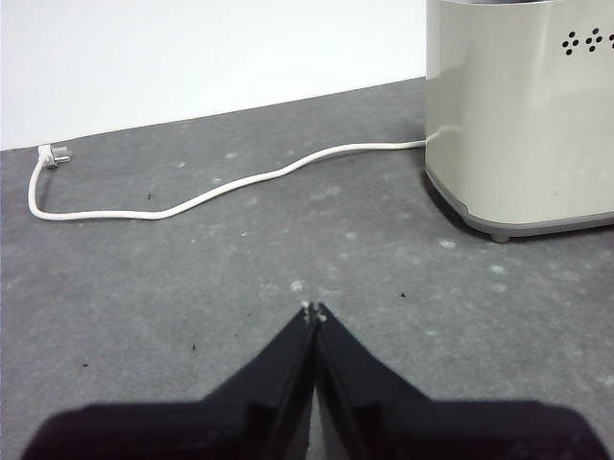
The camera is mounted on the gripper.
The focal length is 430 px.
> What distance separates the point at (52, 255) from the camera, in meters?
around 0.416 meters
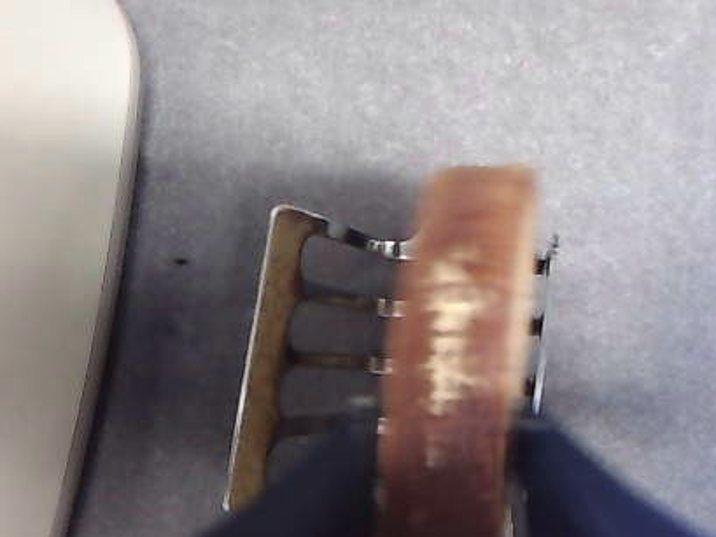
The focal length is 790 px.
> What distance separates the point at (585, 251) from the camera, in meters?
around 0.243 meters
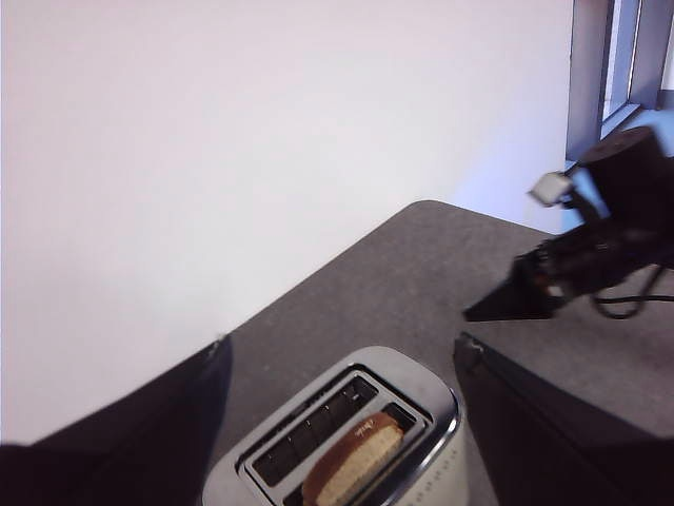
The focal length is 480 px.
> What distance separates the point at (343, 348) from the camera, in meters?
around 0.802 meters
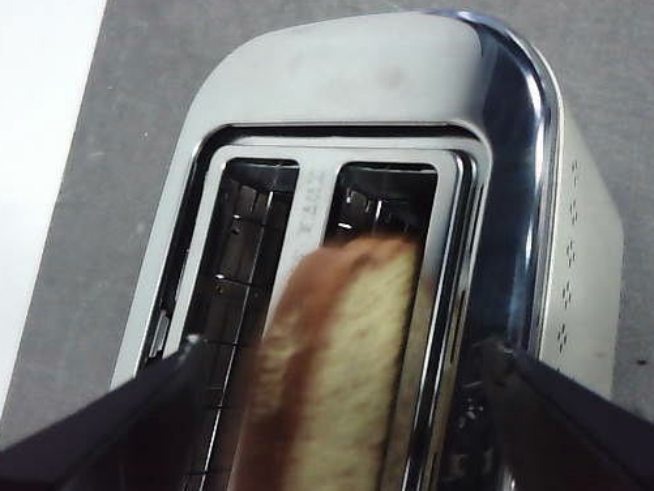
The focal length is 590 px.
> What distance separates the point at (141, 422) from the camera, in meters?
around 0.098 meters
